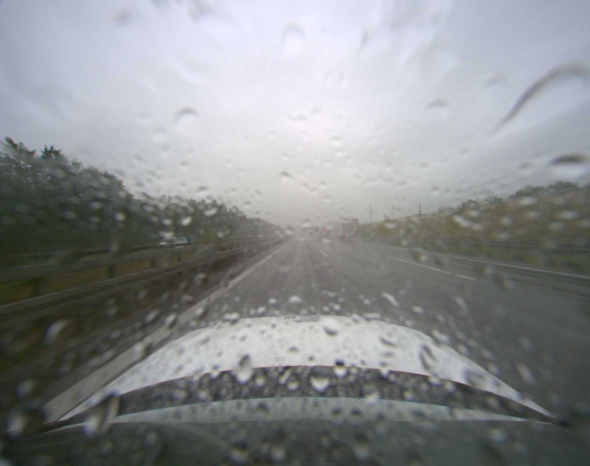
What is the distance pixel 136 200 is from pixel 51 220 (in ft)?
74.6

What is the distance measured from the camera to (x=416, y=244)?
77.5ft

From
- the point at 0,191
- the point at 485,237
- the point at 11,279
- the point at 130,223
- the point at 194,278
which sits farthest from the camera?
the point at 130,223

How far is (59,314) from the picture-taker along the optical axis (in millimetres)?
3703

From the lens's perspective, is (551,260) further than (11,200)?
No

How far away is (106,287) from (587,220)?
2338 centimetres

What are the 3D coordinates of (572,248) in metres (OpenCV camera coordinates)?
(12.61, 0.78, 10.19)

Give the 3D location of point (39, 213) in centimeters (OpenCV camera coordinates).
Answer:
(-2846, -198, 2423)

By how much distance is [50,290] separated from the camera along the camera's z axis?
4.06 m

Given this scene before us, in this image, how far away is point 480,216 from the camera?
23.5 meters

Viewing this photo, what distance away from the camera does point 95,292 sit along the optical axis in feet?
13.2

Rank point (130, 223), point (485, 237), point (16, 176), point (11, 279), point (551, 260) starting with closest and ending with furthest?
point (11, 279), point (551, 260), point (485, 237), point (16, 176), point (130, 223)

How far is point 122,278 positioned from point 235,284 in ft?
9.40

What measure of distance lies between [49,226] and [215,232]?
90.8 ft

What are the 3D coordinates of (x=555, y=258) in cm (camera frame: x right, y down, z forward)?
(1237, 127, 1067)

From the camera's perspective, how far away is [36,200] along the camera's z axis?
23911 millimetres

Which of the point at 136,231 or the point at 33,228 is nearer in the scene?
the point at 33,228

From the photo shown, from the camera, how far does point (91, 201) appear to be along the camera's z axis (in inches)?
1390

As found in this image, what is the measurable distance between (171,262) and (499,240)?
22.5 meters

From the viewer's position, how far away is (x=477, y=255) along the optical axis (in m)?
15.3

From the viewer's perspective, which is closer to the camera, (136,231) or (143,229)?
(136,231)

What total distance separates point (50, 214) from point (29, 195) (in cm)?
263

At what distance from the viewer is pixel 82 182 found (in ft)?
94.1
